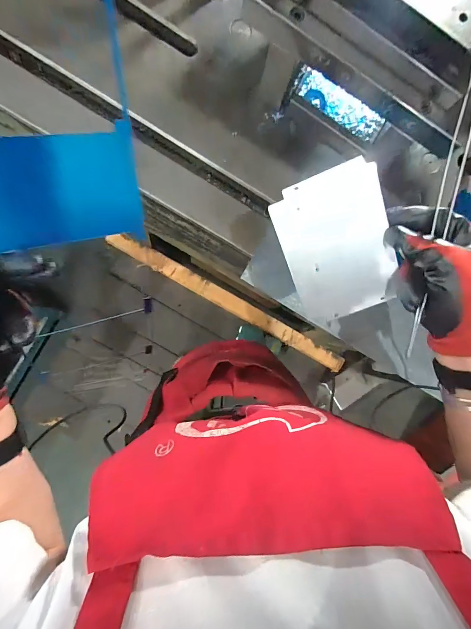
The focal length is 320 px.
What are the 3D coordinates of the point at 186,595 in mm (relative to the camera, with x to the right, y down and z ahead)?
(-26, 150, 160)

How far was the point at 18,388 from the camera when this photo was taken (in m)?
1.138

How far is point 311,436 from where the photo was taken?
234 millimetres

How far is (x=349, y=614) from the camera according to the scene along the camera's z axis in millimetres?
154

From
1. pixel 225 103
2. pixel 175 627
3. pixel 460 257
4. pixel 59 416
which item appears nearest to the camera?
pixel 175 627

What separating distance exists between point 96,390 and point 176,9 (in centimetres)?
113.7

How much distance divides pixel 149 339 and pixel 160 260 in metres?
0.308

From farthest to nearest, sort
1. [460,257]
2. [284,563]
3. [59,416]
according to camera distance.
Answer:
[59,416]
[460,257]
[284,563]

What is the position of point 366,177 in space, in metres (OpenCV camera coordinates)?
(0.118, -0.121, 0.294)

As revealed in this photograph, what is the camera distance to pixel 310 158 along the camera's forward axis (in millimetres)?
545

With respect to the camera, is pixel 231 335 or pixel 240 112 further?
pixel 231 335

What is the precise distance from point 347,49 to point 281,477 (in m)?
0.487

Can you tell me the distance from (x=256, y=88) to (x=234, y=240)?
224 millimetres

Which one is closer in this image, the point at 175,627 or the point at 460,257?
the point at 175,627

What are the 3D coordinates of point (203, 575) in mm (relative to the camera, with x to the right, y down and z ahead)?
(-17, 145, 166)

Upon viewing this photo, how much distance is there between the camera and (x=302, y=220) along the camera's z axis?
0.312 m

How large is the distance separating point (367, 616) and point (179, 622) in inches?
3.82

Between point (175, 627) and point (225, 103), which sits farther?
point (225, 103)

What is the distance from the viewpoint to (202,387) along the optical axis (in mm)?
409

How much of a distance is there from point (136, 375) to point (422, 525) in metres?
1.177

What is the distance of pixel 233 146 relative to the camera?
516mm

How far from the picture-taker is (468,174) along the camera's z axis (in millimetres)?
560

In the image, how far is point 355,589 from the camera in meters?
0.162
